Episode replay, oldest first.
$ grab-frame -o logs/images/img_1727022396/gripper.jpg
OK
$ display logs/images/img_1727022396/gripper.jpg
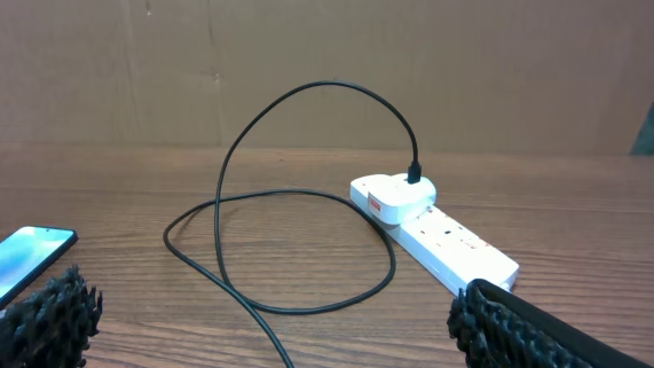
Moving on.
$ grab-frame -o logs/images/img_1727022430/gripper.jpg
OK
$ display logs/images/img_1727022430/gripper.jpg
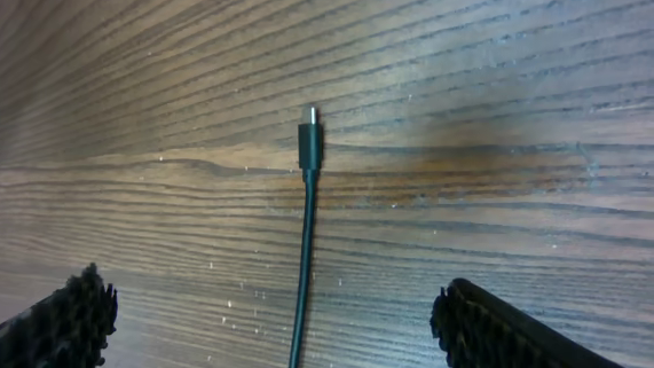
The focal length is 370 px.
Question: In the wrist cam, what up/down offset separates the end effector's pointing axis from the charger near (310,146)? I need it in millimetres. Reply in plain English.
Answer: Target offset 8 millimetres up.

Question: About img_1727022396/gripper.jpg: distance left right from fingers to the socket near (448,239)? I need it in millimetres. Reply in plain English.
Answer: It comes to 157 millimetres to the right.

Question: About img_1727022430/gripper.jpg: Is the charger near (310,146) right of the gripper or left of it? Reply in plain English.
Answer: Right, as far as I can tell.

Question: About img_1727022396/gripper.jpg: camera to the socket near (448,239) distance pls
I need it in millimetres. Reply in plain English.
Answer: Maybe 358 millimetres.

